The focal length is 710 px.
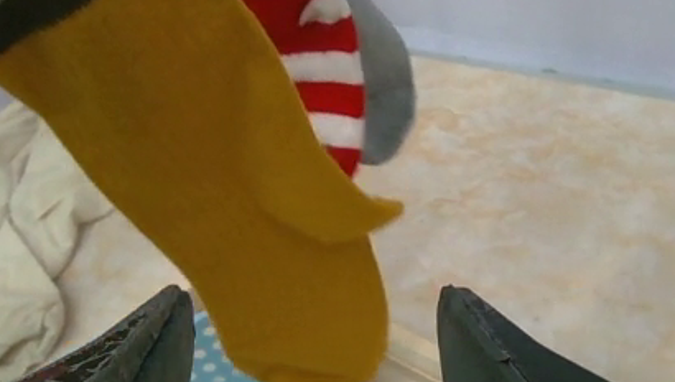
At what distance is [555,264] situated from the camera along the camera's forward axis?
51.0cm

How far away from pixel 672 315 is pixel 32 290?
0.515 meters

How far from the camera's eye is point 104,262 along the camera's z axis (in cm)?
66.3

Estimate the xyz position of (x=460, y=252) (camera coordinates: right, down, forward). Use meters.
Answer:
(0.094, 0.047, 0.545)

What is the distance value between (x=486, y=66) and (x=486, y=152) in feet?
0.412

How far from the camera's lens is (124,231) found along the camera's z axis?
68.5cm

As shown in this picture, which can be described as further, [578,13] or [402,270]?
[578,13]

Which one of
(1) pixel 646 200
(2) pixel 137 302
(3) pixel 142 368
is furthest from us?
(2) pixel 137 302

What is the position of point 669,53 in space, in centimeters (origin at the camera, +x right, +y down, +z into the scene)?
(28.3, -11.7, 60.5)

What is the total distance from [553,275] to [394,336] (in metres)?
0.122

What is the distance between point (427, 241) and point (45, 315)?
12.85 inches

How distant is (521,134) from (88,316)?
408 millimetres

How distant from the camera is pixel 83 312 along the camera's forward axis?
62.3 centimetres

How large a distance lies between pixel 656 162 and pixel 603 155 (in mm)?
40

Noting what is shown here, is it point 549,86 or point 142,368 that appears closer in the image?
point 142,368

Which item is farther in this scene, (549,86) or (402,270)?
(549,86)

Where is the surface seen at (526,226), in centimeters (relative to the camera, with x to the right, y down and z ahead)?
(14.4, 2.7, 54.3)

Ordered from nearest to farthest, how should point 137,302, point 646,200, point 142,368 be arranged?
point 142,368 → point 646,200 → point 137,302

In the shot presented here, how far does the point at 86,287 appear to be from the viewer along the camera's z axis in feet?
2.116

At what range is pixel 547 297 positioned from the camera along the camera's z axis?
1.618ft

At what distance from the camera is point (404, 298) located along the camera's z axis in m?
0.530

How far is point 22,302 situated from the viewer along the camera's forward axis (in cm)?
61.0

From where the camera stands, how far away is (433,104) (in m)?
0.683
